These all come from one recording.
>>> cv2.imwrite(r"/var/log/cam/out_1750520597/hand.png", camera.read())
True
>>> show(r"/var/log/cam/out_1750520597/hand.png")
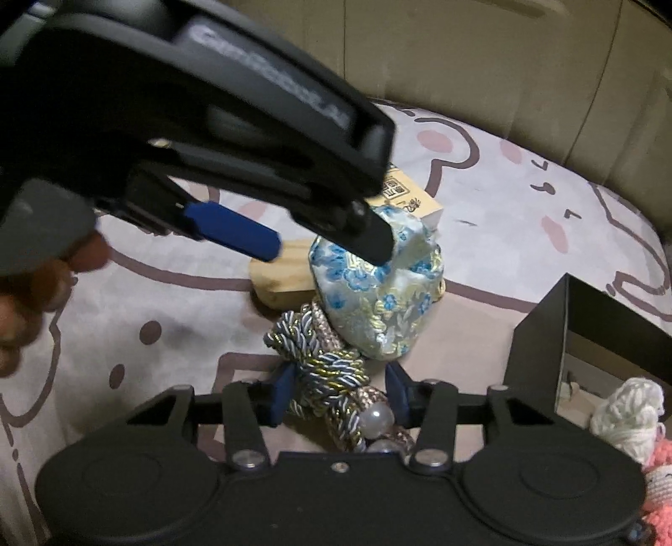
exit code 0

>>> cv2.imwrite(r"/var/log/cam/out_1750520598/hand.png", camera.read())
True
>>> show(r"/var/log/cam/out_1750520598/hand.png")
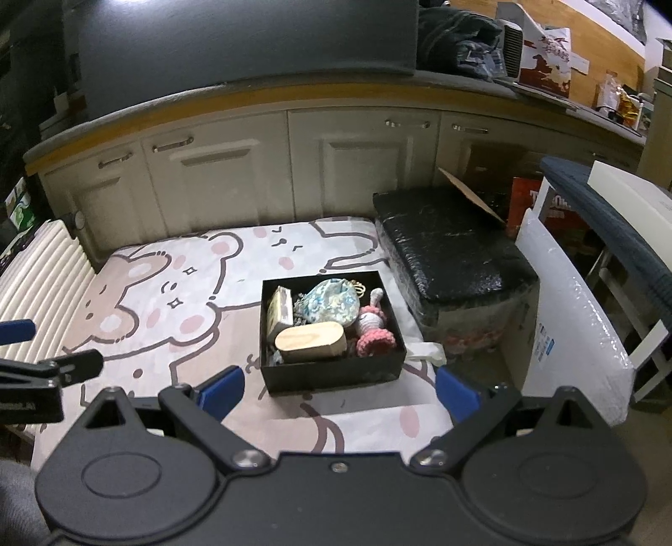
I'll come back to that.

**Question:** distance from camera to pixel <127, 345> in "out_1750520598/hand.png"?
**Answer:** About 19.2 inches.

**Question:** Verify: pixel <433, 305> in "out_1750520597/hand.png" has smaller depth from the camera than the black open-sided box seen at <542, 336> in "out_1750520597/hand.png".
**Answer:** No.

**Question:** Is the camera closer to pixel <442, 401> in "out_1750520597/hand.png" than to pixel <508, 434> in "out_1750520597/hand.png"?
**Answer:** No.

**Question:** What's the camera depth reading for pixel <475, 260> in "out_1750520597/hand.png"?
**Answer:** About 9.4 inches.

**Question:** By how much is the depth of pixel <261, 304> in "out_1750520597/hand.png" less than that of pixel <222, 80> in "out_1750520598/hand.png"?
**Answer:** 10.5 inches.

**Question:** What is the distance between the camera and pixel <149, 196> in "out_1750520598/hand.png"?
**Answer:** About 26.0 inches.

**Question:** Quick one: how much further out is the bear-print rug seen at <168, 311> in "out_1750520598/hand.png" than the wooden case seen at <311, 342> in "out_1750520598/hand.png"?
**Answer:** About 6.0 inches.

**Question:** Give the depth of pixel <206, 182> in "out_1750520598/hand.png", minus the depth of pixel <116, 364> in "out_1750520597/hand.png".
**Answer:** 19.1 inches.

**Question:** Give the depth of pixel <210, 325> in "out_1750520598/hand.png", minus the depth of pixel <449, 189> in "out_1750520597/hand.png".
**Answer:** 9.6 inches.

